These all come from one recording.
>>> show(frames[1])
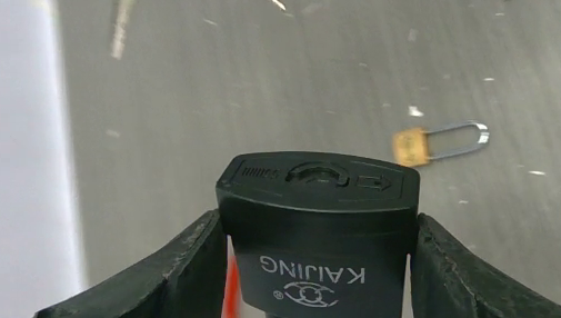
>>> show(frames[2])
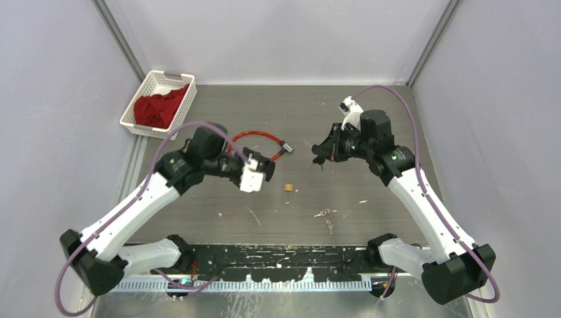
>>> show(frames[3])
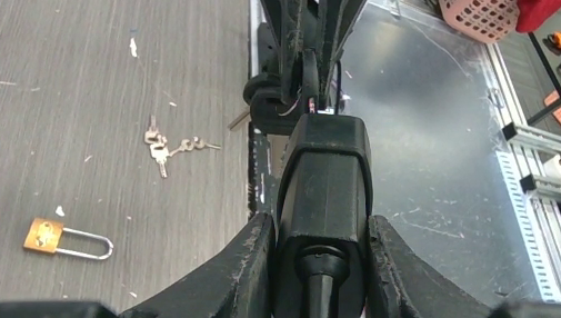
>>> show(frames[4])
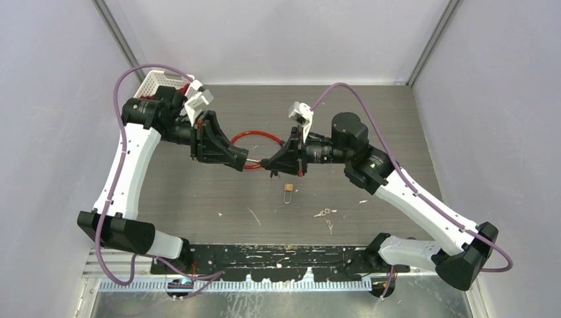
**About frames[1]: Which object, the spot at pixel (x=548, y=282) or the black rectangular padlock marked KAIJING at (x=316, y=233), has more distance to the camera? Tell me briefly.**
That would be the spot at pixel (x=548, y=282).

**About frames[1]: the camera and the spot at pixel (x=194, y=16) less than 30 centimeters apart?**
no

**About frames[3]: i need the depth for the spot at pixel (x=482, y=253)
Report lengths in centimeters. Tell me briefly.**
Around 69 centimeters.

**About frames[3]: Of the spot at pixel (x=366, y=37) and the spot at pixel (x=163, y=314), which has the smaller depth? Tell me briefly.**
The spot at pixel (x=163, y=314) is in front.

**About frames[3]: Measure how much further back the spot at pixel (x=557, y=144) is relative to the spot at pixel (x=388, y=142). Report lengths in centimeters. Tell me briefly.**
Close to 17 centimeters.

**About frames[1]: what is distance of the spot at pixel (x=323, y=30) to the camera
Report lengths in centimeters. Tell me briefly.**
Maybe 45 centimeters.

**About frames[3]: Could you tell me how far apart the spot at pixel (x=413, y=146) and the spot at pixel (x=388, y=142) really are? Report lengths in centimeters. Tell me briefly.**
About 5 centimeters.

